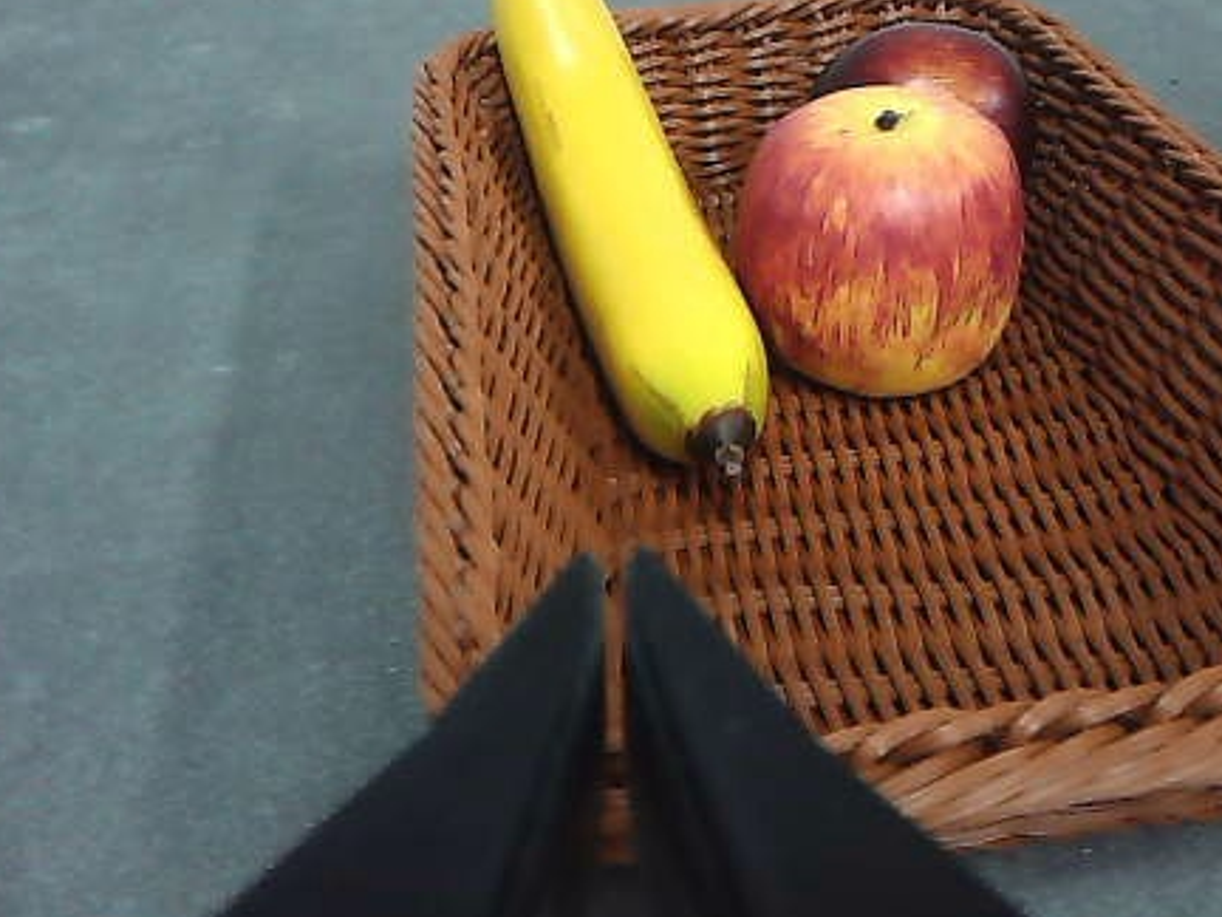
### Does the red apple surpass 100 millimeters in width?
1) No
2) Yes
1

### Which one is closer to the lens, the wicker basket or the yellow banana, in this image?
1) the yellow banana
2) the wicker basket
2

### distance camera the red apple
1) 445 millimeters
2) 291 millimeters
2

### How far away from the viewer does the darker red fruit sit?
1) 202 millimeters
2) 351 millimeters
2

